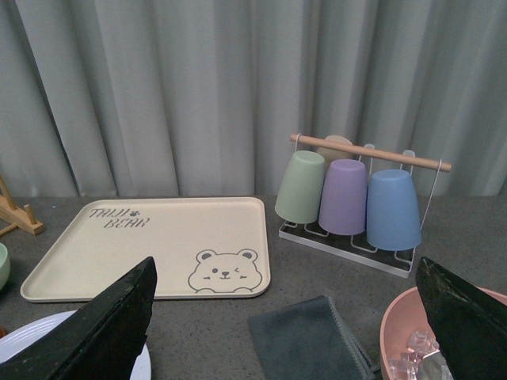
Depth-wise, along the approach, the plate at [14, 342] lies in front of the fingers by 16.0 centimeters.
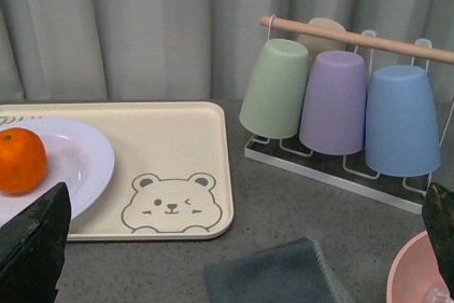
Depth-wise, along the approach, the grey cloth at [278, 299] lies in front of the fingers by 17.1 centimeters.
